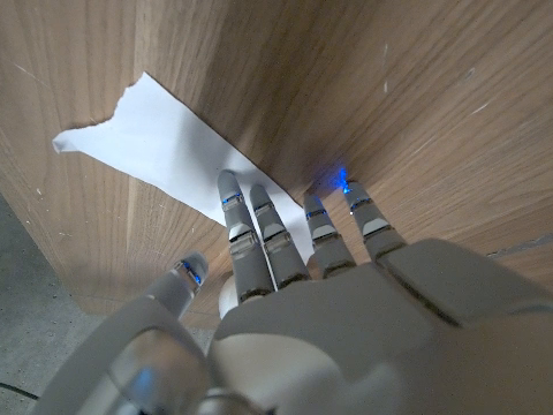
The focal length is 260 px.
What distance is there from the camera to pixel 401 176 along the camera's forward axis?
15.1 centimetres

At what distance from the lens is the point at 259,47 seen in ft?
0.324

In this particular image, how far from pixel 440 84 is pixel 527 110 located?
0.136 feet

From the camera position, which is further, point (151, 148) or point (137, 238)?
point (137, 238)

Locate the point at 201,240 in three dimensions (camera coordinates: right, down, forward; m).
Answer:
(-0.062, 0.025, 0.203)

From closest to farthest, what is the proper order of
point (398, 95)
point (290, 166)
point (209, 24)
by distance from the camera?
point (209, 24), point (398, 95), point (290, 166)

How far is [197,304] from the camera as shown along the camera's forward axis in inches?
12.77

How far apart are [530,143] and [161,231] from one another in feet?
0.728

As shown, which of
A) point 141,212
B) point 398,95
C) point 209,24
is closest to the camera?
point 209,24

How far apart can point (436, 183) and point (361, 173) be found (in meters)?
0.043

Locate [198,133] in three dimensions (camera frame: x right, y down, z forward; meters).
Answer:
(-0.040, -0.034, 0.126)

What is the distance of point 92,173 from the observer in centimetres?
14.7

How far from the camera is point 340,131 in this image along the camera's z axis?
0.128 metres

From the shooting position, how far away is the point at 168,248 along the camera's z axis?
0.703 ft

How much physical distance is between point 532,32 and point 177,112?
135 mm

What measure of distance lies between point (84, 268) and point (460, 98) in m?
0.326

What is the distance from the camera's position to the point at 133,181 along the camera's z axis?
15.2cm

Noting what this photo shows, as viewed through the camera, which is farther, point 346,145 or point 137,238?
point 137,238

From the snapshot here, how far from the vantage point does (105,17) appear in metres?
0.089

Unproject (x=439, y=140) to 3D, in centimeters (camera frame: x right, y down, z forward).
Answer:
(7.6, -2.9, 13.3)

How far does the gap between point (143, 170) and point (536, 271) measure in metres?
0.306

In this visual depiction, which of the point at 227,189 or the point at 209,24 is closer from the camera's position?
the point at 209,24

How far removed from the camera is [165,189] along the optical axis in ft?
0.518
